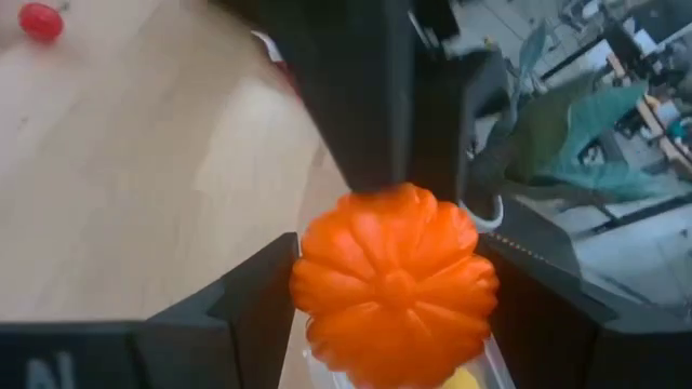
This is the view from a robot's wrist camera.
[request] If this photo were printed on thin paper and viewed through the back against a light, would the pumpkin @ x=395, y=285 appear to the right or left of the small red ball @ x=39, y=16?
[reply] Left
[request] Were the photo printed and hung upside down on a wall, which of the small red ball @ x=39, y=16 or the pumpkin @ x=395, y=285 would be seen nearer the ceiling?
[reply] The pumpkin
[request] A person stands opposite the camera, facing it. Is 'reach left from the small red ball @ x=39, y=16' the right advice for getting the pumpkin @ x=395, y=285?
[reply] Yes
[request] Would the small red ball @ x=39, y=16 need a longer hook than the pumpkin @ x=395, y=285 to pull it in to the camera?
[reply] Yes
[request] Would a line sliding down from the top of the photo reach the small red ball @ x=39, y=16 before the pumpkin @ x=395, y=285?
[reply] Yes
